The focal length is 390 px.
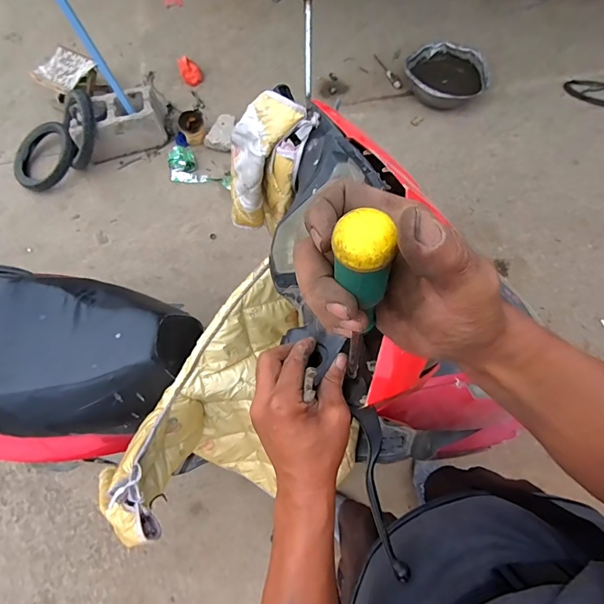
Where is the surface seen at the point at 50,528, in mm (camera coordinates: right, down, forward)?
(-755, 679, 1172)

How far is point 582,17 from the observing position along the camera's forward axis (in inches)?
50.78

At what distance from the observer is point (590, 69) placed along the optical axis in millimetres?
1255

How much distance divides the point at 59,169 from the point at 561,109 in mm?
1797

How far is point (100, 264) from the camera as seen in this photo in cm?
142.0

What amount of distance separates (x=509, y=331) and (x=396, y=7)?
1.757m

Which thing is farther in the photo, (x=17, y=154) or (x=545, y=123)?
(x=17, y=154)

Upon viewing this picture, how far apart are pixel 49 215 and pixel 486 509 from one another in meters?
1.656

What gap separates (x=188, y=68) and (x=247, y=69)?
0.237 m

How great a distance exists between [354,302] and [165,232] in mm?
1402

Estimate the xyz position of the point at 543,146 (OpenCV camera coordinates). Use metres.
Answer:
(0.816, -0.526, 1.320)

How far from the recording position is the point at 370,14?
1538 millimetres

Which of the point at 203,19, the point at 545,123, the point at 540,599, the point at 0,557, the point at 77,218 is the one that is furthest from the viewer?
the point at 203,19

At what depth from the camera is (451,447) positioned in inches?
26.87

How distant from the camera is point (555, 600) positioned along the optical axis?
281mm

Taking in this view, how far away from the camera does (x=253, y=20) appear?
159.4 cm

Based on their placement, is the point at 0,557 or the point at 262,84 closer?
the point at 0,557

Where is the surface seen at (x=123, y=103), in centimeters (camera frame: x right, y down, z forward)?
(-64.8, -72.0, 142.1)

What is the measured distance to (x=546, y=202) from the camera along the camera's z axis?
126.5 cm

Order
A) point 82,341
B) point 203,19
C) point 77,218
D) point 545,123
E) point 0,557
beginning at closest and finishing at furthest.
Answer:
1. point 82,341
2. point 0,557
3. point 545,123
4. point 77,218
5. point 203,19

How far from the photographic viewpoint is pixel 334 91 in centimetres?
151.9

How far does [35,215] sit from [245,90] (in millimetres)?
945

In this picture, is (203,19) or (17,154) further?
(203,19)
